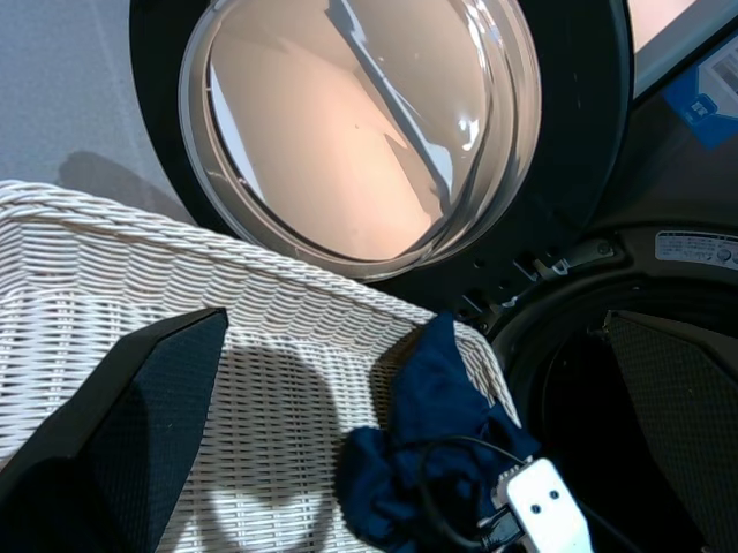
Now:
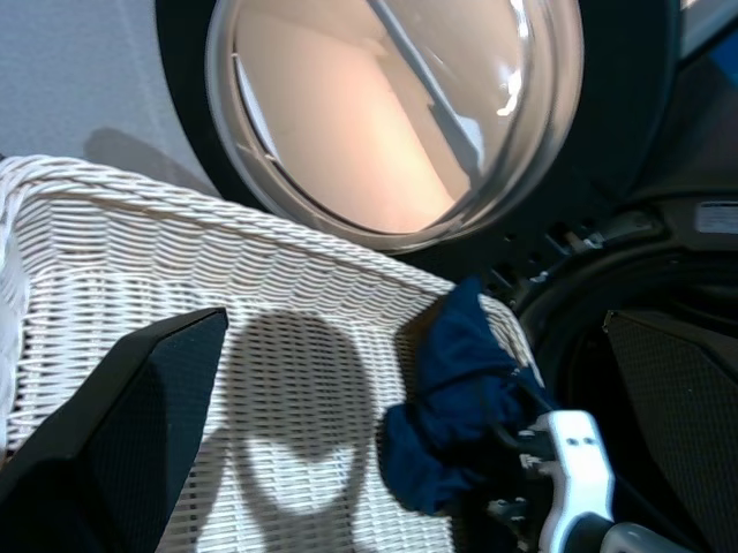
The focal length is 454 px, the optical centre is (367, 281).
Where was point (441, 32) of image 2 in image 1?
[408, 70]
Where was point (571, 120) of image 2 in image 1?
[532, 154]
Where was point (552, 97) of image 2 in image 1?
[515, 131]
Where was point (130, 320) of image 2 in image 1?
[98, 342]
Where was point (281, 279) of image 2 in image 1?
[253, 304]
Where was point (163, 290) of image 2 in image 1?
[133, 313]
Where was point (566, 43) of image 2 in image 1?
[526, 82]
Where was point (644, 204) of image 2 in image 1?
[606, 233]
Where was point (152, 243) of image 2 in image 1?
[123, 267]
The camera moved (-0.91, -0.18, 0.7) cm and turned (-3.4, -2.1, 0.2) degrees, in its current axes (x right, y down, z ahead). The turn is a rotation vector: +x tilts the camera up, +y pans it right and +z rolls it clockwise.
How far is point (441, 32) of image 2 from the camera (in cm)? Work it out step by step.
In image 1: (408, 70)
Lens distortion: small
Corrected for the turn = (408, 70) rotated by (3.4, 2.1, -0.2) degrees = (426, 35)
Disparity in x = 426 − 441 = -15 px
Pixels from centre = 426 − 367 = 59 px
Depth = (focal length × move right − pixels from centre × move ahead) ÷ disparity = (454 × (-0.91) − 59 × 0.7) ÷ (-15) = (-413.14 − 41.3) ÷ (-15) = -454.44 ÷ (-15) = 30.3 cm
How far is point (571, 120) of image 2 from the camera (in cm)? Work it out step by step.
In image 1: (532, 154)
Lens distortion: small
Corrected for the turn = (532, 154) rotated by (3.4, 2.1, -0.2) degrees = (554, 122)
Disparity in x = 554 − 571 = -17 px
Pixels from centre = 554 − 367 = 187 px
Depth = (focal length × move right − pixels from centre × move ahead) ÷ disparity = (454 × (-0.91) − 187 × 0.7) ÷ (-17) = (-413.14 − 130.9) ÷ (-17) = -544.04 ÷ (-17) = 32.0 cm
